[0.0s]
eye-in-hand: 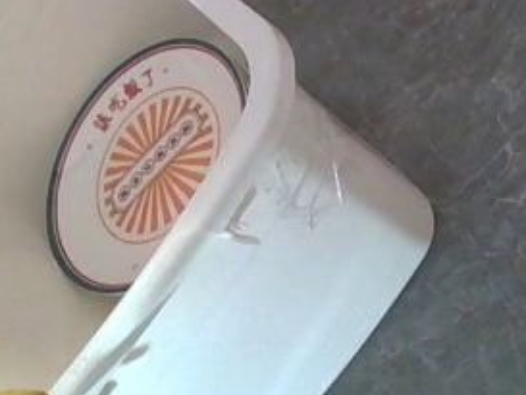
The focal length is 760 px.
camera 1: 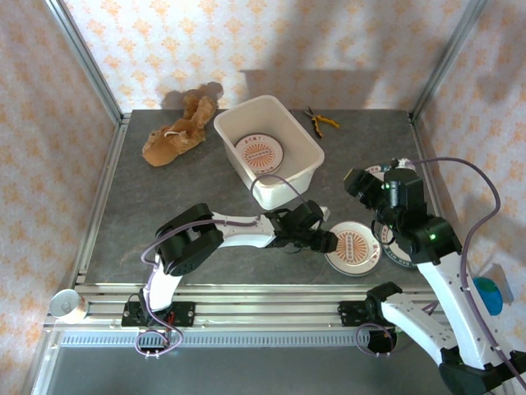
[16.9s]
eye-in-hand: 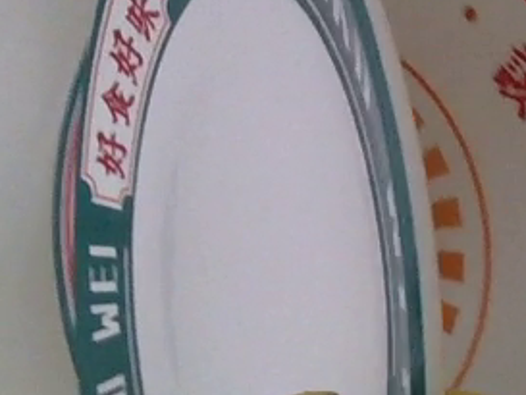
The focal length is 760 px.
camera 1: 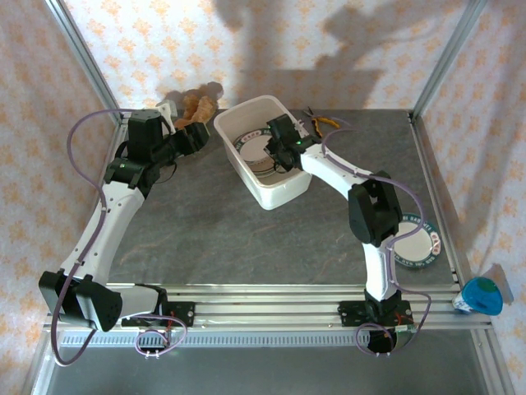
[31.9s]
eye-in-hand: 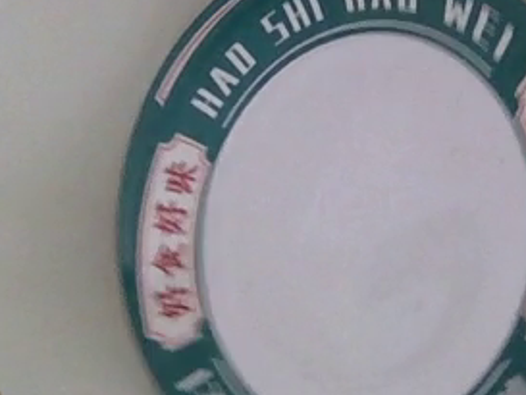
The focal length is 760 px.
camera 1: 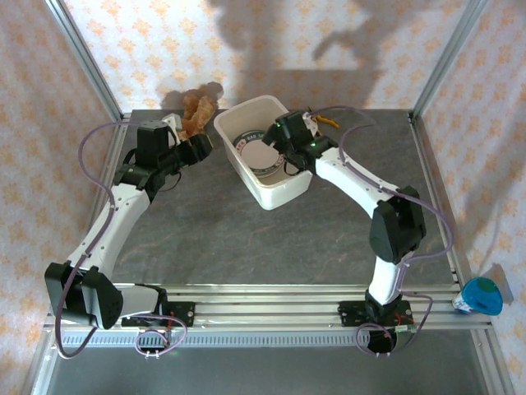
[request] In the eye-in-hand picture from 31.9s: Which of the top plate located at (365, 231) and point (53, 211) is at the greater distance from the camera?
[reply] point (53, 211)
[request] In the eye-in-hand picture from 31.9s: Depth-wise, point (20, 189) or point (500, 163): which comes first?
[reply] point (500, 163)
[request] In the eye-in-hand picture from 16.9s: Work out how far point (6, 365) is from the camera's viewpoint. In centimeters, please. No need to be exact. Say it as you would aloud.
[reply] twenty-five centimetres
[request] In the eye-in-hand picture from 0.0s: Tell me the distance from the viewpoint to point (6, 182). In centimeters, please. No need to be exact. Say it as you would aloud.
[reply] fifty-seven centimetres
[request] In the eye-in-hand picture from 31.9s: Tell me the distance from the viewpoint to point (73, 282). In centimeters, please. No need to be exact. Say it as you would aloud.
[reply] thirty-one centimetres
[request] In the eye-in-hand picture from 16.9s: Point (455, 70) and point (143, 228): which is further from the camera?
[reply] point (143, 228)
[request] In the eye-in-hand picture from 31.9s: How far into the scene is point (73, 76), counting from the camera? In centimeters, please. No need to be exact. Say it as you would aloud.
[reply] twenty-nine centimetres
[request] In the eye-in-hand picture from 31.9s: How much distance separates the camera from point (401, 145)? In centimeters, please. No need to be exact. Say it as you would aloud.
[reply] twenty-five centimetres
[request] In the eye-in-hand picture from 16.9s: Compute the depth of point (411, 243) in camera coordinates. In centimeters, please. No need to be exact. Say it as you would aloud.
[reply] eight centimetres
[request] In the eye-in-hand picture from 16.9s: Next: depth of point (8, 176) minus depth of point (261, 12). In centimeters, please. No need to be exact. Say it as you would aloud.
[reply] ten centimetres
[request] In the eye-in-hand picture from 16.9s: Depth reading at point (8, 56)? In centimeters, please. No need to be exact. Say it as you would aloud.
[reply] twenty-two centimetres
